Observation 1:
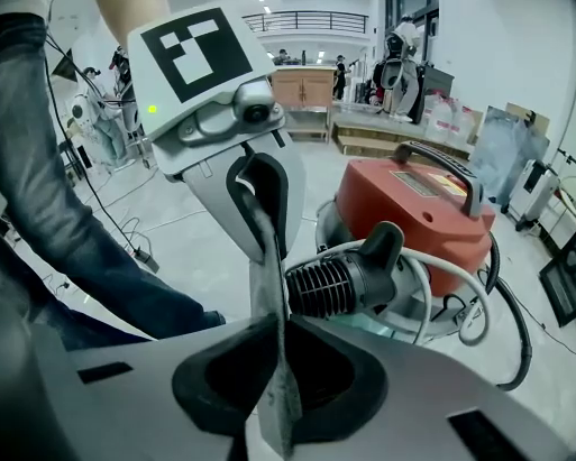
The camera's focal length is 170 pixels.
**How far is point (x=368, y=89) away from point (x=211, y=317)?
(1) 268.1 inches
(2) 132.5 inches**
(1)

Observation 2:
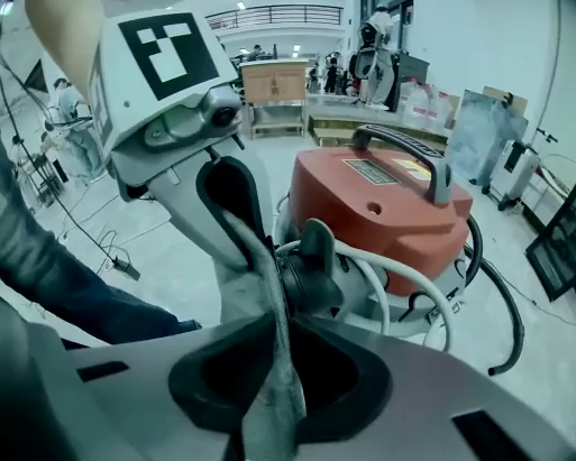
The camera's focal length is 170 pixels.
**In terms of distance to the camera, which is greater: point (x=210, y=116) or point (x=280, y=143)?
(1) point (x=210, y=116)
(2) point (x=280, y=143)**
(2)

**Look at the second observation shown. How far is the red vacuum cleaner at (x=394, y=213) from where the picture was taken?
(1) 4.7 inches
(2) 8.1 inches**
(1)

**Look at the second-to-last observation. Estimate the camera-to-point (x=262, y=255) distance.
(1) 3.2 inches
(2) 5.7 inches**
(2)

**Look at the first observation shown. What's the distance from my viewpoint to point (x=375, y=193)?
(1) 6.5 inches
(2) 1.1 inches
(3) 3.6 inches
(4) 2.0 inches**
(1)

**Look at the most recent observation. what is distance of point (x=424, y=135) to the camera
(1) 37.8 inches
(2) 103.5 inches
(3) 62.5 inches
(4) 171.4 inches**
(3)

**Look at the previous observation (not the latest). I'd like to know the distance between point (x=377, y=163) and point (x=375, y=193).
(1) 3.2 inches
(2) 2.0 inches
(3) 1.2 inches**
(1)

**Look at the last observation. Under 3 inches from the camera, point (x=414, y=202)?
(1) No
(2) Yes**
(1)

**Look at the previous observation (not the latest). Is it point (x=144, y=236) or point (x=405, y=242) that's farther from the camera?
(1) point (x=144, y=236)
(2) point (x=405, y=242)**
(1)

